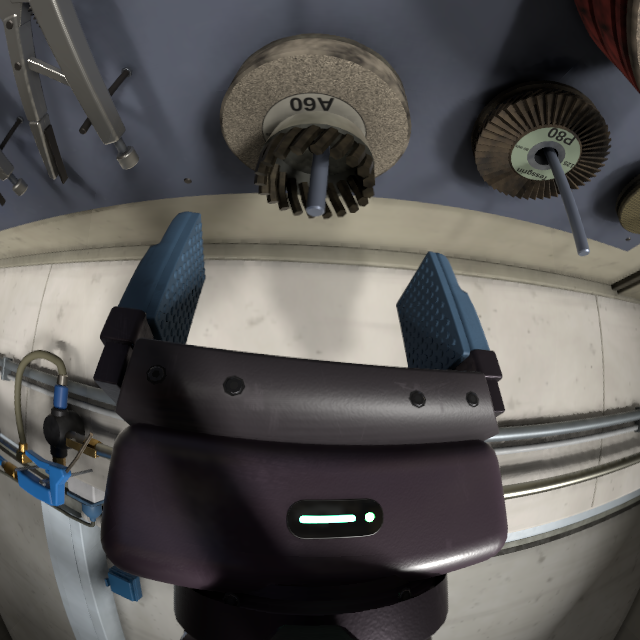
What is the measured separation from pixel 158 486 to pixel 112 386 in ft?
0.10

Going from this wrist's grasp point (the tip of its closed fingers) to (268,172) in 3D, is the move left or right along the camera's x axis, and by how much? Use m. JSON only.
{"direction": "left", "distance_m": 0.027}

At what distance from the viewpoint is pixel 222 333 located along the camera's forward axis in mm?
453

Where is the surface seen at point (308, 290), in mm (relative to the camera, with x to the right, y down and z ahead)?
(-18, -46, 464)

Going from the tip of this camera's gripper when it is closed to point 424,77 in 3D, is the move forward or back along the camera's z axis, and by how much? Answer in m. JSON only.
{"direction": "forward", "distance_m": 0.025}

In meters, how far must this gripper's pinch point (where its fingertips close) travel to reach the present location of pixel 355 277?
0.34

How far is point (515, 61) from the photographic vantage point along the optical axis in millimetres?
118

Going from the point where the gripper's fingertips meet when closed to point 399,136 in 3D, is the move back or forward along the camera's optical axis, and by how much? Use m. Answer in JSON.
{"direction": "forward", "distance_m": 0.034}

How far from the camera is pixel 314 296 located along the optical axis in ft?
1.51

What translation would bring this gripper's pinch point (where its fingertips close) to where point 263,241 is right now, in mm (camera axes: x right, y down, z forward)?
(-88, -102, 343)

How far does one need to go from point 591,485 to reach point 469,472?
644 millimetres

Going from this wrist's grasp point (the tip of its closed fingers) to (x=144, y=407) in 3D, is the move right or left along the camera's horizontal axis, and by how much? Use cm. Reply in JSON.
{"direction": "left", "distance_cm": 3.3}

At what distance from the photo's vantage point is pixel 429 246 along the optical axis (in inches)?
17.27

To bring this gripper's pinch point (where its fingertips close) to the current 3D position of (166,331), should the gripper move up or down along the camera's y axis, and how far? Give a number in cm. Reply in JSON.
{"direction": "down", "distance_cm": 2.9}

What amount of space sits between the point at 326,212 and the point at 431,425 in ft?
0.50

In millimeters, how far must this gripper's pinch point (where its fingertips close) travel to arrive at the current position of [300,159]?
94

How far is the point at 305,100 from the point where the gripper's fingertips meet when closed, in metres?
0.10

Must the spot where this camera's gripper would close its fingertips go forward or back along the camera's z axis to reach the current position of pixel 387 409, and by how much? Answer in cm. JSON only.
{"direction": "back", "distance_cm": 6.3}

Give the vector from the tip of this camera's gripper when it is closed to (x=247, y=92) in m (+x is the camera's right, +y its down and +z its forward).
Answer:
(-0.038, -0.106, 0.007)

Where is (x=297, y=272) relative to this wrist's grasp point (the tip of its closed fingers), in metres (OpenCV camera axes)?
(-0.032, -0.050, 0.343)
